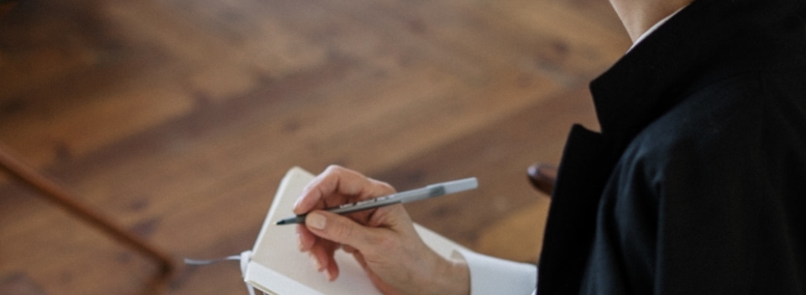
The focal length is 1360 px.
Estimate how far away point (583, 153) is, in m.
0.831
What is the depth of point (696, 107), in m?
0.768
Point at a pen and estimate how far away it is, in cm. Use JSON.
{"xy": [396, 197], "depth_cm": 92.4}
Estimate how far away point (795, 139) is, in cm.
76.1
